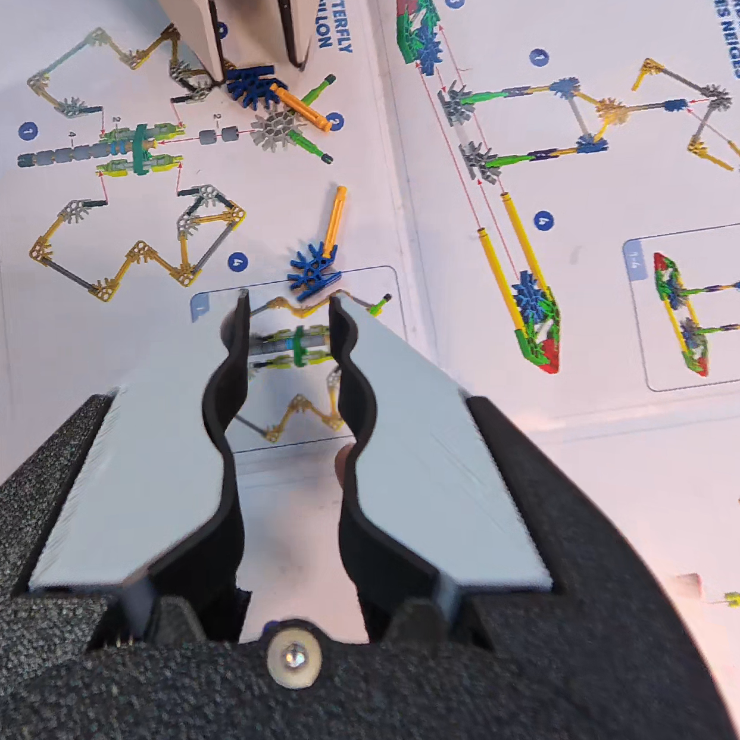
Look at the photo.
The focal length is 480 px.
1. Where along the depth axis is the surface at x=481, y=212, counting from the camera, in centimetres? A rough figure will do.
It's about 17 centimetres away.
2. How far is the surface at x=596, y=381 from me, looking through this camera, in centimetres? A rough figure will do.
About 17 centimetres.
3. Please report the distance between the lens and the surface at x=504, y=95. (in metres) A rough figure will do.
Roughly 0.18 metres.
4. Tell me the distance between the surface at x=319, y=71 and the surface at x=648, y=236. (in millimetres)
approx 127 millimetres
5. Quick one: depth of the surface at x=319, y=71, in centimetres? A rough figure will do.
Maybe 17 centimetres.
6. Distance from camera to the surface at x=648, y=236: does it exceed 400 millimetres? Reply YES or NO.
NO
